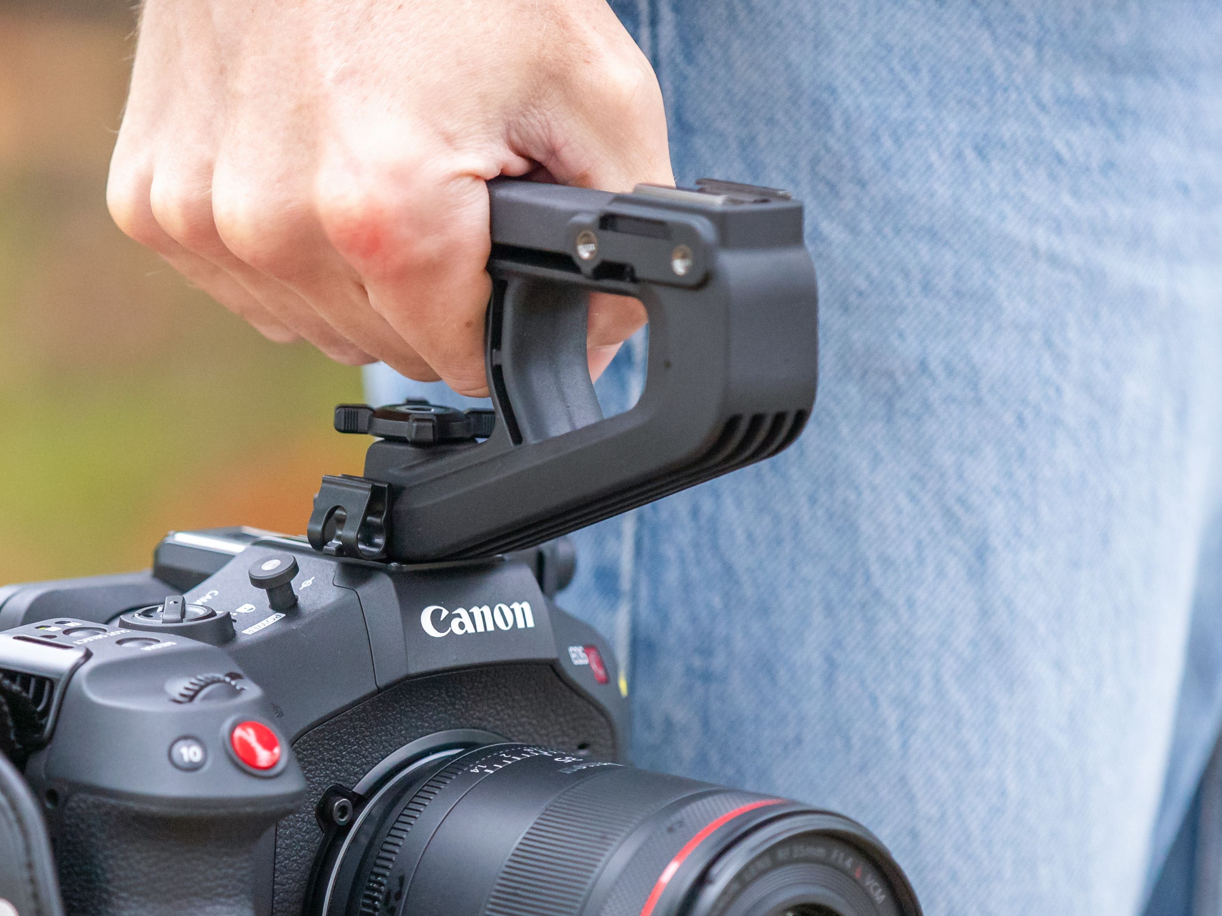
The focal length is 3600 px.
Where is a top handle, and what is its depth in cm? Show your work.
Pixel: (544, 372)
Opposite edges: (336, 555), (799, 230)
Apparent size = sqrt((799 - 336)**2 + (555 - 230)**2) = 566 px
True size ~ 10.8 cm
Distance from the camera = focal length * true size / apparent size = 3600 * 10.8 / 566 = 68.7 cm
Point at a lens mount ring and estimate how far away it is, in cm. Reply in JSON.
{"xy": [349, 878], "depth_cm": 74.5}
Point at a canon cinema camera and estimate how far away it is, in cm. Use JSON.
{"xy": [364, 837], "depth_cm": 74.5}
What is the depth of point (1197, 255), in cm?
73.6
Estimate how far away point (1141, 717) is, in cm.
74.9
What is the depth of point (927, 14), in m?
0.716
